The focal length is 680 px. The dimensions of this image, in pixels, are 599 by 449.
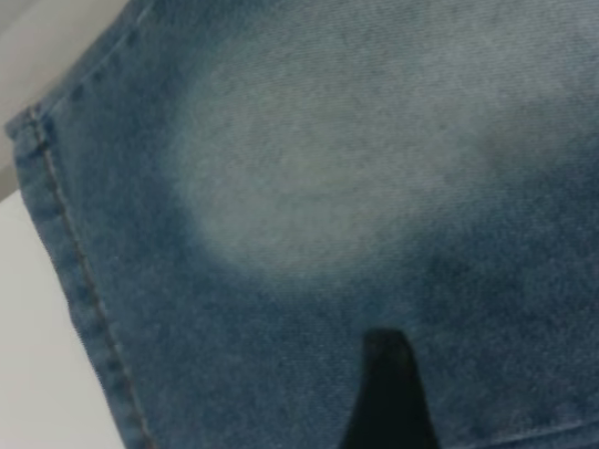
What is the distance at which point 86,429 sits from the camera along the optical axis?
29.4cm

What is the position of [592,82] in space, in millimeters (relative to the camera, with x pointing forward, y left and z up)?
(206, -87, 42)

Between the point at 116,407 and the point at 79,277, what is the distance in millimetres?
57

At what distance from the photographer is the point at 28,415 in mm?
306

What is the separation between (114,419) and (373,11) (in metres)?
0.19

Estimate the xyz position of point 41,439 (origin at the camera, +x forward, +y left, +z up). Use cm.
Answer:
(30.3, 11.5, -9.6)

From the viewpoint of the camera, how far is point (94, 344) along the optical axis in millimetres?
283

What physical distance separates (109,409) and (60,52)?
15.8 centimetres

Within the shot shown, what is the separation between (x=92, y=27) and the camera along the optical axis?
0.29 m

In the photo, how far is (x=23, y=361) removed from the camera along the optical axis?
30.7cm

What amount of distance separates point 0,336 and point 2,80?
0.12 m

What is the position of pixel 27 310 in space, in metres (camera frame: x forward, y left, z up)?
(0.306, 0.123, -0.039)

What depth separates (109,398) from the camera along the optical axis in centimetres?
27.7

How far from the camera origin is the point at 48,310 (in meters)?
0.30

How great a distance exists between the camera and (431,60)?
0.22m

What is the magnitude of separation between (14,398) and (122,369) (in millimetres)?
66

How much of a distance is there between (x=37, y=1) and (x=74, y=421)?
0.18m

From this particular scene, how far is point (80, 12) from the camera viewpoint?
0.29 meters
